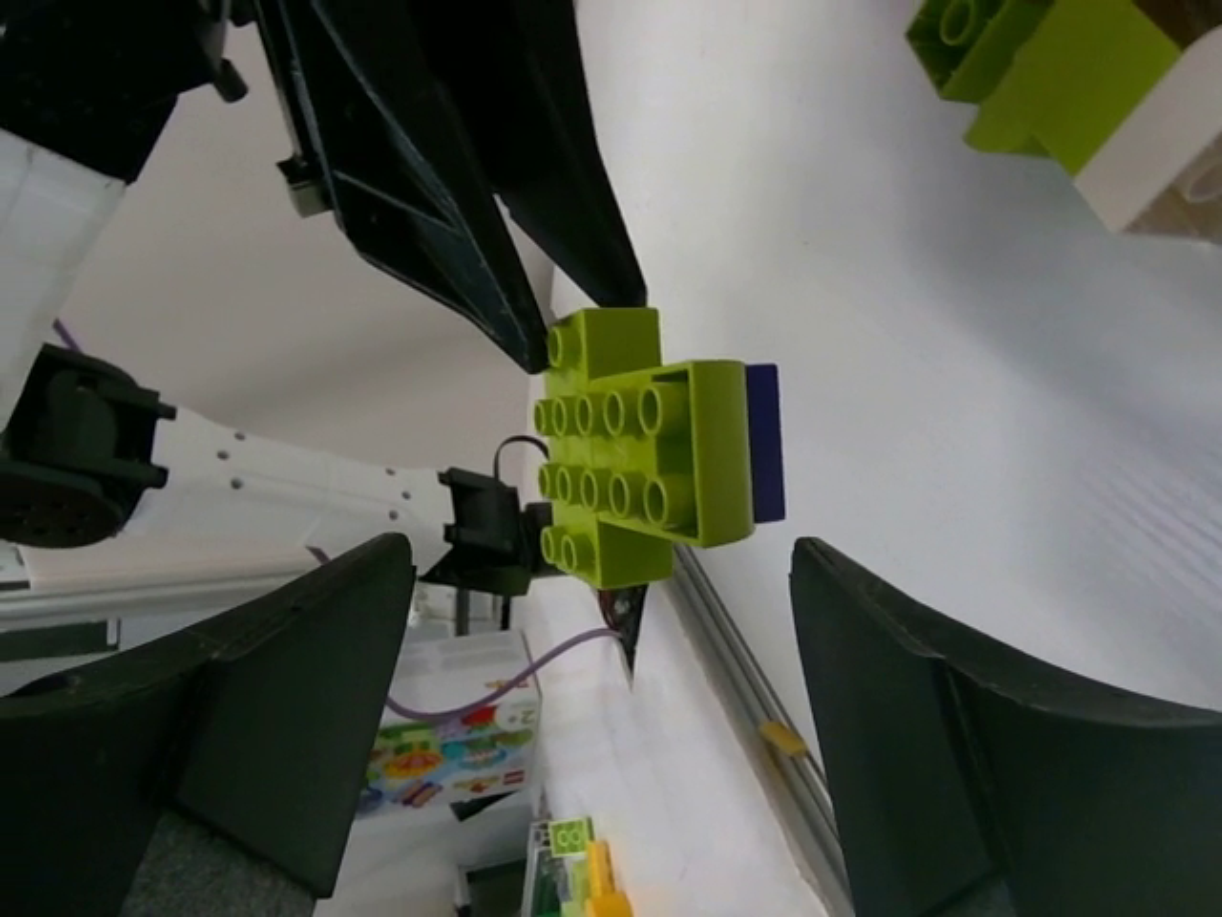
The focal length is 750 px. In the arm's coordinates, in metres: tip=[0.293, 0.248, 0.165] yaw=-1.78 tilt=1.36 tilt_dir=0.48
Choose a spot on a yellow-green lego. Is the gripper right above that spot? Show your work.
Yellow-green lego: at (646, 472)
Going straight down, the gripper lands at: (1138, 526)
Gap right in the picture ≈ 0.012 m (measured parallel to the ground, though from here the point appears left of the landing spot)
Gap up in the picture ≈ 0.016 m
Picture right, in the arm's axes = (cos(yaw), sin(yaw)) = (cos(-1.78), sin(-1.78)) = (-0.208, -0.978)
Picture up, in the arm's axes = (-sin(yaw), cos(yaw)) = (0.978, -0.208)
Move = gap right × picture right + gap up × picture up = 0.012 × (-0.208, -0.978) + 0.016 × (0.978, -0.208) = (0.013, -0.015) m
Target = tip + move = (0.293, 0.248) + (0.013, -0.015) = (0.306, 0.233) m
Distance to move = √(0.013² + (-0.015)²) = 0.01985 m
Lined up (within 0.02 m)? 0.01985 < 0.02, so yes
